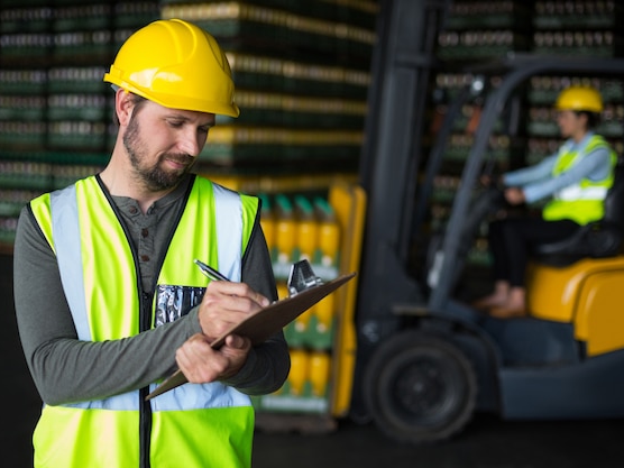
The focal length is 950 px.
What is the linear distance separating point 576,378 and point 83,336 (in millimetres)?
4211

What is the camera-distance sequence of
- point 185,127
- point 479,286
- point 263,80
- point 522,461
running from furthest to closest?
1. point 263,80
2. point 479,286
3. point 522,461
4. point 185,127

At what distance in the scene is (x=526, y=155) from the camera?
10.3 m

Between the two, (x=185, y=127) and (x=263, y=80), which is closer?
(x=185, y=127)

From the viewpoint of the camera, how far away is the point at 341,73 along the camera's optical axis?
404 inches

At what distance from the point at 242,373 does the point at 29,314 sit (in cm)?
42

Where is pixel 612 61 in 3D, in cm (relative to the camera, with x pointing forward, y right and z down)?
(538, 169, -97)

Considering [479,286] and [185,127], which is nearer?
[185,127]

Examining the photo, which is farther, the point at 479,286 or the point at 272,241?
the point at 479,286

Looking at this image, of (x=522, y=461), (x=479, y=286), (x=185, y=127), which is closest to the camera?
(x=185, y=127)

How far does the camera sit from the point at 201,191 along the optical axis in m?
1.99

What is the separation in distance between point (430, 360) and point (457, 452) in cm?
55

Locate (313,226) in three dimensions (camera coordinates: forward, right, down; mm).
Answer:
(5551, 10, -46)

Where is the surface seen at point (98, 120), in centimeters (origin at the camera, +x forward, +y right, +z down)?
(1149, -258, -137)

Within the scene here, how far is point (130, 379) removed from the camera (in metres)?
1.74

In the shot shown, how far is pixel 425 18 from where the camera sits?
18.7 feet

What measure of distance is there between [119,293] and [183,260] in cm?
14

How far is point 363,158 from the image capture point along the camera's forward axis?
6.09 metres

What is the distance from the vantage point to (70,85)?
456 inches

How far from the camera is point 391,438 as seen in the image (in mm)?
5665

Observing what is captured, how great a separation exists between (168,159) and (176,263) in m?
0.20

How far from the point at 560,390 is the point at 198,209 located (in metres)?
4.02

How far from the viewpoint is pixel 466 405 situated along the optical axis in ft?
18.3
